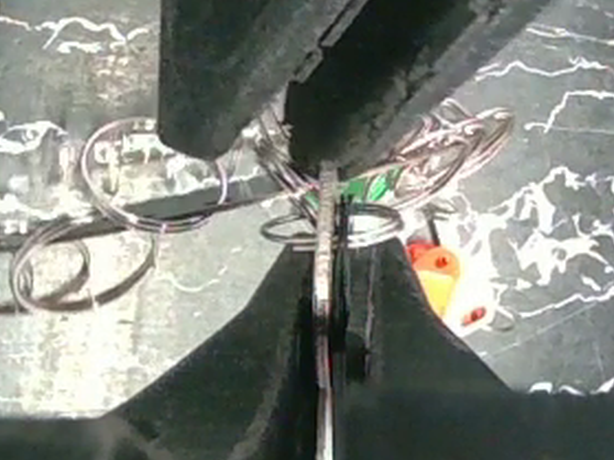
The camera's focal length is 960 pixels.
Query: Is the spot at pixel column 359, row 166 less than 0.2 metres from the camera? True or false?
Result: true
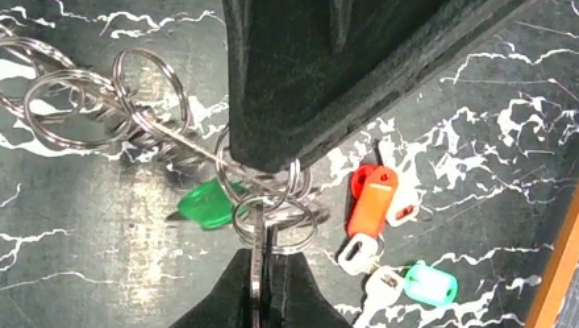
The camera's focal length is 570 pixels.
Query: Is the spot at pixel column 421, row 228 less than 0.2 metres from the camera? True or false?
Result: false
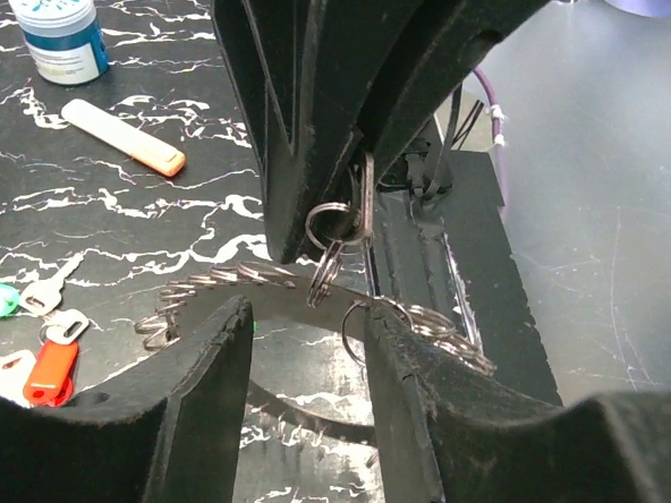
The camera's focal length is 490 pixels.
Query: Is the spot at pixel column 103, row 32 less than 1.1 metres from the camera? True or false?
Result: true
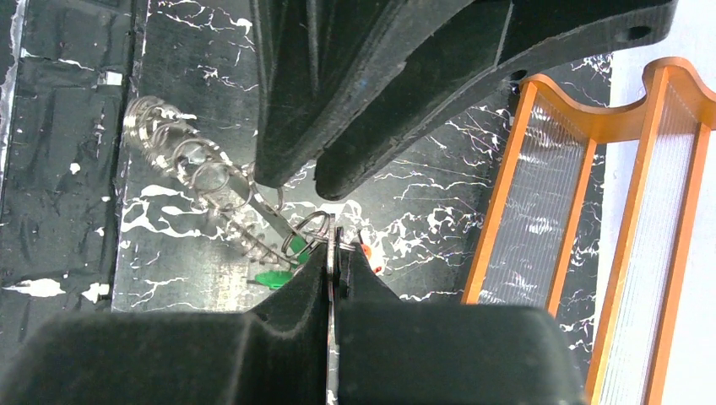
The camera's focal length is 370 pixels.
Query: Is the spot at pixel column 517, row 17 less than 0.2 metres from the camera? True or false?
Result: true
